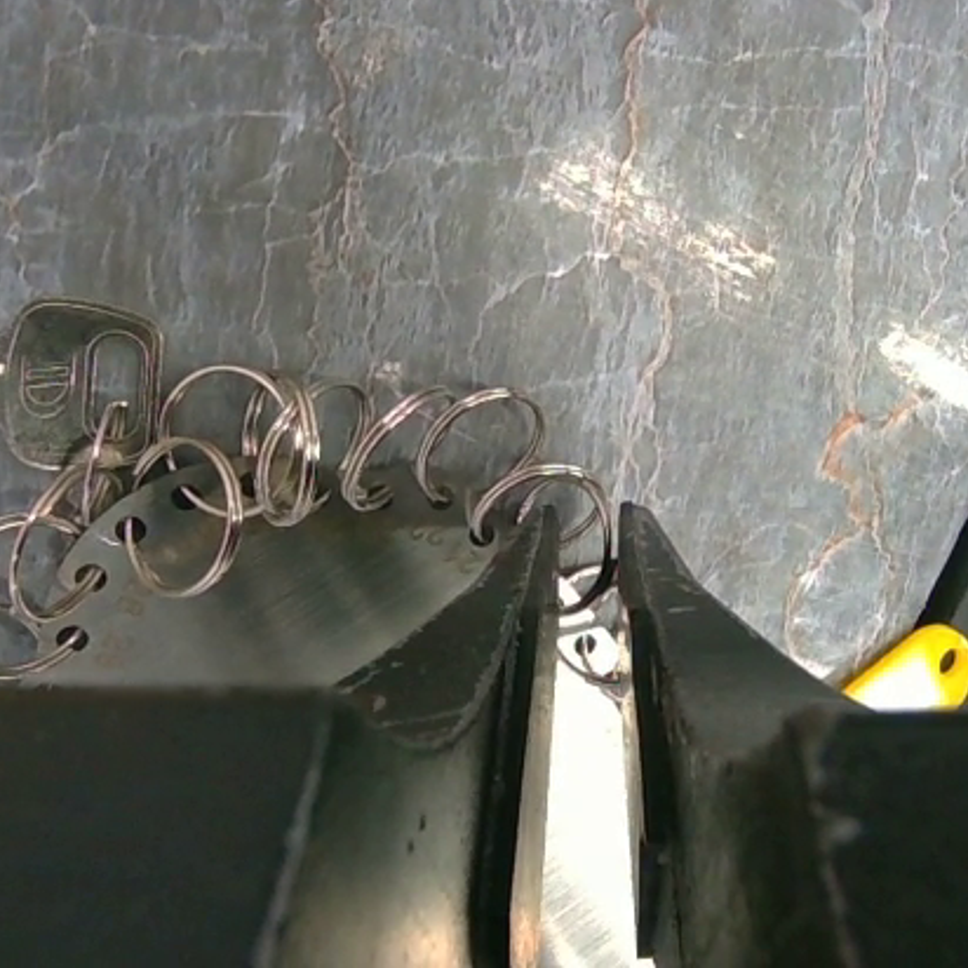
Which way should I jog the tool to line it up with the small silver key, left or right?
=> left
